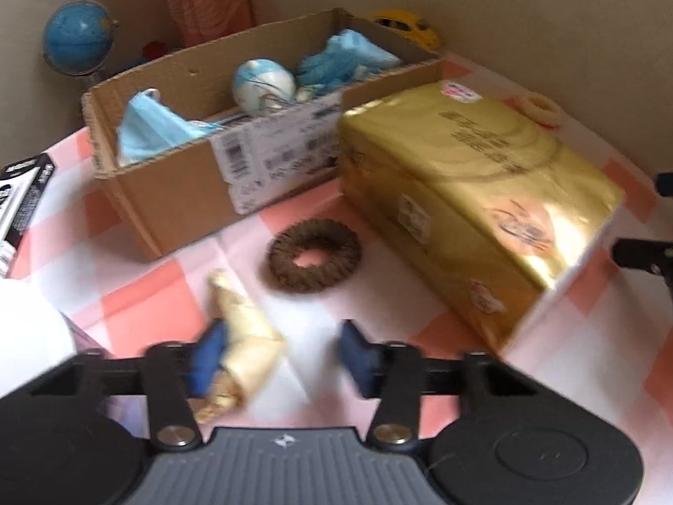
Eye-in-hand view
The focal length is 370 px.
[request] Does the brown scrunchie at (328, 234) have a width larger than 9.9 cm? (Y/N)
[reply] N
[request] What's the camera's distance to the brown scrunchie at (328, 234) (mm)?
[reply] 196
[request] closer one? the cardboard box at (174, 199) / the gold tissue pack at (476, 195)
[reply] gold tissue pack
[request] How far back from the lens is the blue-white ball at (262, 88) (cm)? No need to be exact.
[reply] 25
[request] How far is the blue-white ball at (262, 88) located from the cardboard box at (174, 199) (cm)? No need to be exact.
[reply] 12
